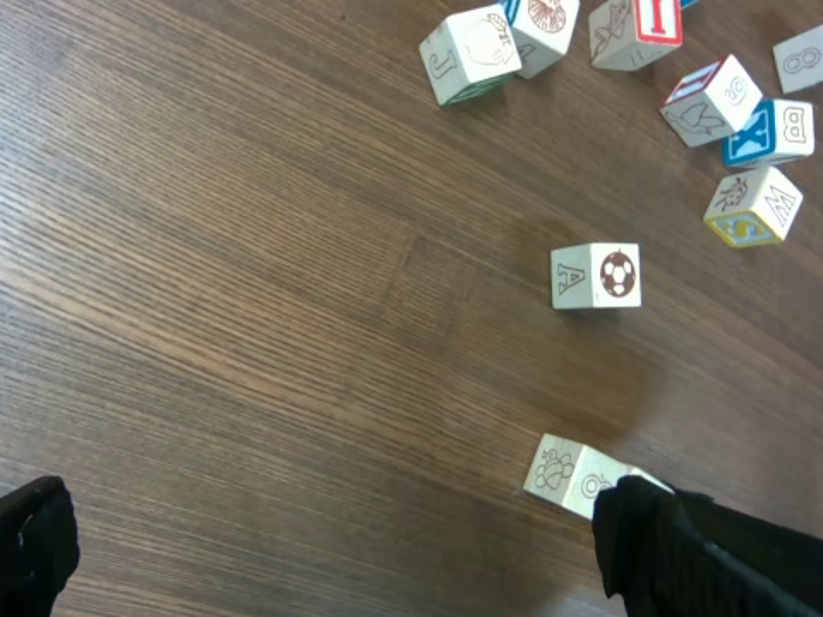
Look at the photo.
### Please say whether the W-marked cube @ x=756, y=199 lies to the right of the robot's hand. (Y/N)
Y

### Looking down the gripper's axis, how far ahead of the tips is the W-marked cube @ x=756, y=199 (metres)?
0.221 meters

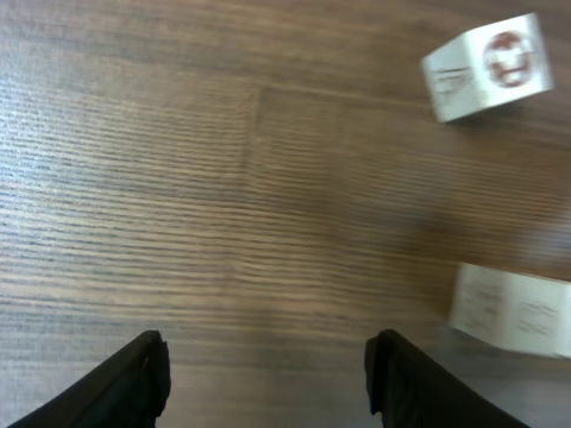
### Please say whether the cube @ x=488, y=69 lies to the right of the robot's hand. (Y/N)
Y

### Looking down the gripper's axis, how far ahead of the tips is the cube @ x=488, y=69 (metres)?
0.085 meters

